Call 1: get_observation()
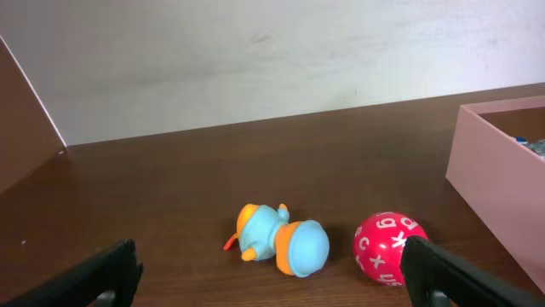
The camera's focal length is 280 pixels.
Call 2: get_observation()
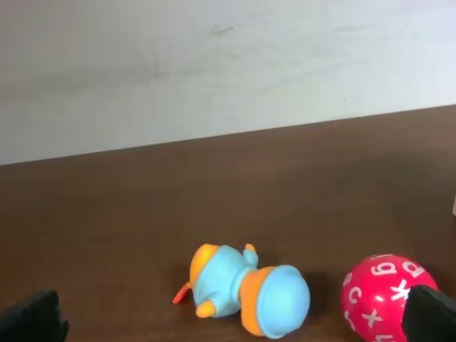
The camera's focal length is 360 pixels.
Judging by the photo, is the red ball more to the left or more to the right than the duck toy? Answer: right
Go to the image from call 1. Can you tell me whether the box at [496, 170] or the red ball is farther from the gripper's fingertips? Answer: the box
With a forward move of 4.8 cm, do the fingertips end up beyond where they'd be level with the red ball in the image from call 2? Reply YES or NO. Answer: NO
